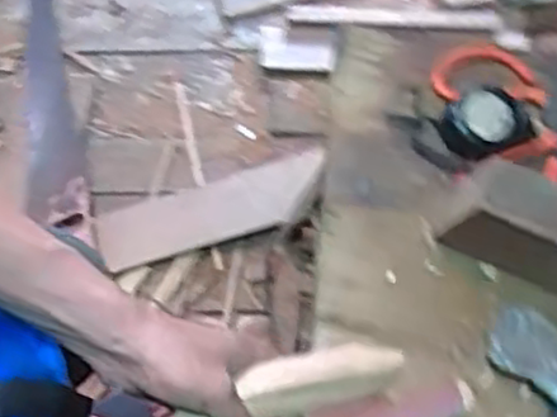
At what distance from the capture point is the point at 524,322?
70.0 centimetres

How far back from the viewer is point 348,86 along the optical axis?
2.433 feet

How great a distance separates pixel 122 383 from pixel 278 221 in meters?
0.969

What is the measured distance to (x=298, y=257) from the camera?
1.469 m

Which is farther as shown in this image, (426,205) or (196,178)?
(196,178)

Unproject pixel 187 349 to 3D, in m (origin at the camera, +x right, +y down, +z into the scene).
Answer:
(-0.055, 0.083, 0.516)

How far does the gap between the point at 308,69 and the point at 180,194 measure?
33.0 cm

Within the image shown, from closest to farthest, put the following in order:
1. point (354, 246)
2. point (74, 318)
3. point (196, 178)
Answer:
point (74, 318) → point (354, 246) → point (196, 178)

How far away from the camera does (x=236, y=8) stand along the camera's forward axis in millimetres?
1639

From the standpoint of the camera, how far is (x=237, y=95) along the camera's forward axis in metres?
1.608

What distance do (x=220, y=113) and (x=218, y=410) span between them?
44.39 inches

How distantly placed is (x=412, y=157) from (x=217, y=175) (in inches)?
32.56

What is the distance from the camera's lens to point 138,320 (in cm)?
51.0

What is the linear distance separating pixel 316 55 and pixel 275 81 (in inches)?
3.58

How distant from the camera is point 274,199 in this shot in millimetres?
1493

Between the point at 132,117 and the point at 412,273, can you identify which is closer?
the point at 412,273

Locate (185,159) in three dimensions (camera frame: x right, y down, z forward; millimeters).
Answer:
(-169, -91, 1563)

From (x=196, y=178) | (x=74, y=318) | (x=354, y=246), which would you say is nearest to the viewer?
(x=74, y=318)

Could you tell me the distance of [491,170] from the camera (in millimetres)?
642

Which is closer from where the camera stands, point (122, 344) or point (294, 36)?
point (122, 344)

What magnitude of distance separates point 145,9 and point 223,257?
51.9cm

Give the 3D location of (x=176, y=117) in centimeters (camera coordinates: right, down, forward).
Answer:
(-19.0, -17.1, 159.6)

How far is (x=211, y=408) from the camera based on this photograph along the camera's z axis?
515mm
